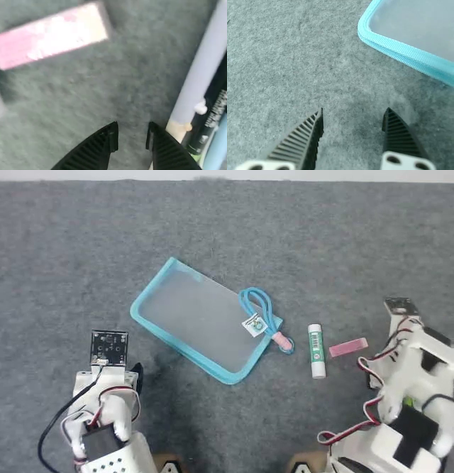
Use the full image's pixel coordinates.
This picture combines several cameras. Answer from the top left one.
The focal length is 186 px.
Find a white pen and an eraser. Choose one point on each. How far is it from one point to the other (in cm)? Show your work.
White pen: pixel (205, 78), depth ≈ 9.5 cm
Eraser: pixel (52, 35), depth ≈ 8.4 cm
Gap across the image ≈ 7.5 cm
Depth gap = 9.5 - 8.4 = 1.1 cm
Distance = sqrt(gap across the image^2 + depth gap^2) = sqrt(7.5^2 + 1.1^2) = 7.6 cm
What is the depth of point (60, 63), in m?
0.106
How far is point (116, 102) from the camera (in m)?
0.116
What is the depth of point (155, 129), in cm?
11.5
